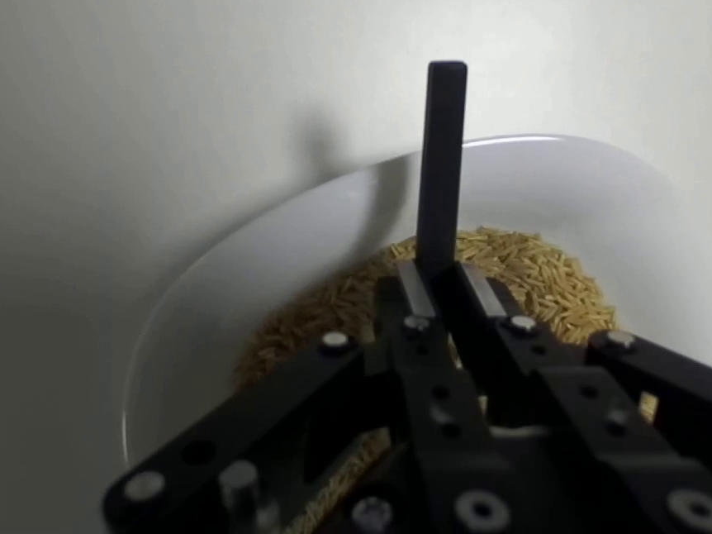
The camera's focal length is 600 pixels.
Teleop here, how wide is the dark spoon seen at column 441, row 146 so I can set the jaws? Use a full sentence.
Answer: In reality, the dark spoon seen at column 441, row 146 is 10 mm wide.
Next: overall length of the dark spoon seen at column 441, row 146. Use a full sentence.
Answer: The maximum extent of the dark spoon seen at column 441, row 146 is roughly 57 mm.
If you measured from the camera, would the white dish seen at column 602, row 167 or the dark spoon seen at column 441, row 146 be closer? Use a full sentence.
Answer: Out of the white dish seen at column 602, row 167 and the dark spoon seen at column 441, row 146, closest to the camera is the dark spoon.
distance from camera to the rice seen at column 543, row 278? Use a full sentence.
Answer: The camera depth at the rice seen at column 543, row 278 is 217 mm.
